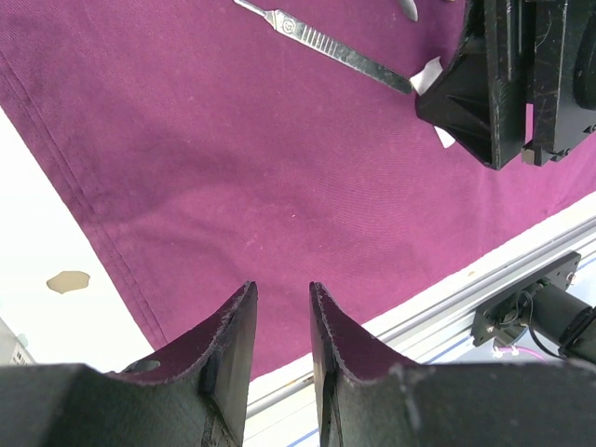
> Are my finger tips less than 2 inches off from the purple cloth seen at x=218, y=157?
no
